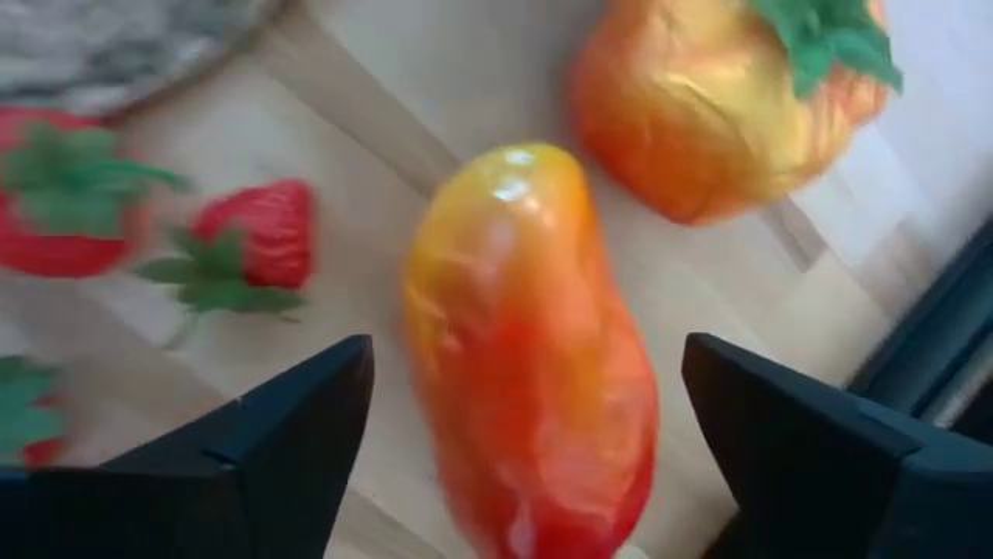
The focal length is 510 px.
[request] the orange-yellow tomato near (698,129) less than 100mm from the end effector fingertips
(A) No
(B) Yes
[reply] (B) Yes
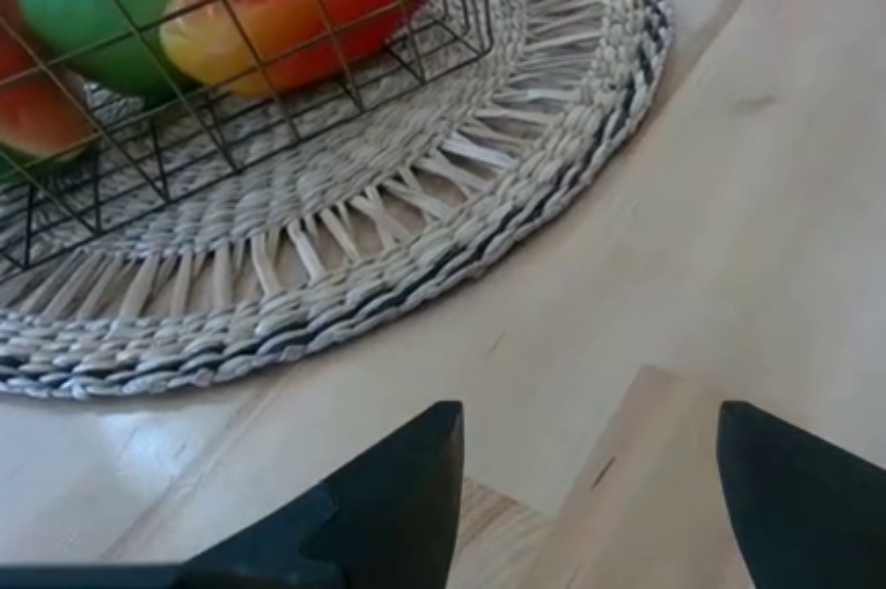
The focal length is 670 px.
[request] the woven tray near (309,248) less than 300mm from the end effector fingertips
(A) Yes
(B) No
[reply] (A) Yes
